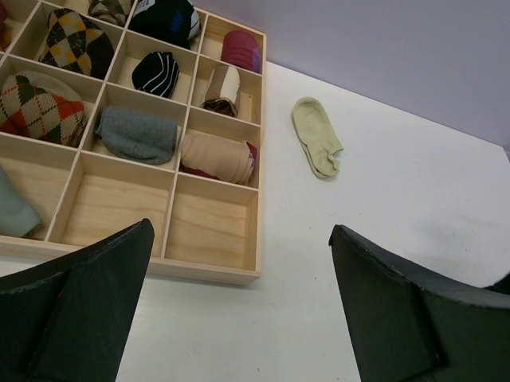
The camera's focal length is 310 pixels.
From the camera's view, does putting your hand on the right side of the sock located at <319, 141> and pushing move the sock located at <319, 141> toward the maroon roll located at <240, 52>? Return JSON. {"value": "yes"}
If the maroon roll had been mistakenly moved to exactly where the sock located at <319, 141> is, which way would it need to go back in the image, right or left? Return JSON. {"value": "left"}
